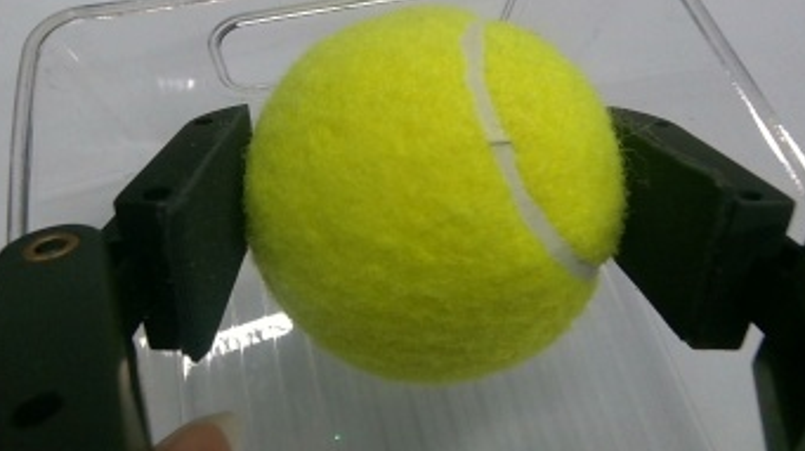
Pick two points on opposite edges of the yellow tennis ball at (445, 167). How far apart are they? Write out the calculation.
True size: about 5.5 cm
Endpoints: (345, 359), (518, 29)
Size in pixels = sqrt((518 - 345)^2 + (359 - 29)^2) = 373 px
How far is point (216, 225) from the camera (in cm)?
8.4
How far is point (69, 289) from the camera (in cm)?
6.4
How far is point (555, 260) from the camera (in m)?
0.066
